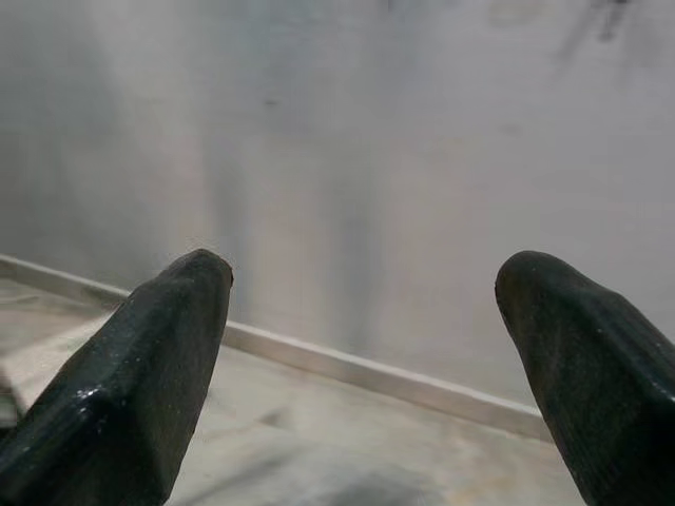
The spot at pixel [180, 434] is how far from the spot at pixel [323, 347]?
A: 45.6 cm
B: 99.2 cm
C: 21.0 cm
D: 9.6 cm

B

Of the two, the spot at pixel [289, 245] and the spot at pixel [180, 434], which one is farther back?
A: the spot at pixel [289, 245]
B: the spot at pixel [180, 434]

A

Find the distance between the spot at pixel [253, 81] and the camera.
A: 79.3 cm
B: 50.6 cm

A

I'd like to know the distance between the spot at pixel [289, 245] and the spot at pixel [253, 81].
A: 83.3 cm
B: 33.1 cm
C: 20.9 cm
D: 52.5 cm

B

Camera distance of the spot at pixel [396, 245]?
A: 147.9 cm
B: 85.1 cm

B

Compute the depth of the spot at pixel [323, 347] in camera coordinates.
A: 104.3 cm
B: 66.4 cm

A

